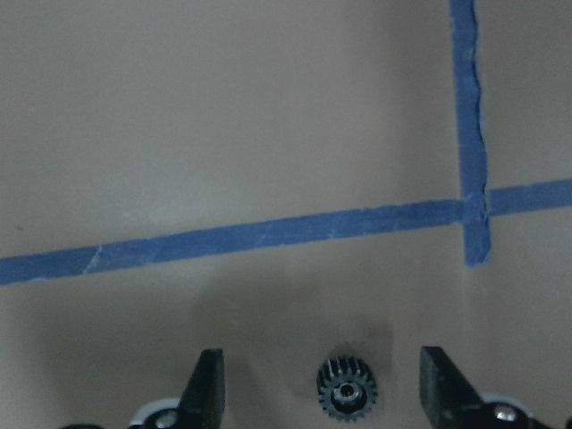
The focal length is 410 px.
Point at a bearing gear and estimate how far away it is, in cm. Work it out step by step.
Pixel: (346, 382)
Opposite edges: (318, 392), (375, 384)
Size in pixels = √((375 − 318)² + (392 − 384)²) = 58 px
Physical size ≈ 2.1 cm
Distance = focal length × physical size / size in pixels = 410 × 2.1 / 58 = 14.8 cm
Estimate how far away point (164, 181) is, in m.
0.148
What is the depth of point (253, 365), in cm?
16.0
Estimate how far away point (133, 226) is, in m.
0.151
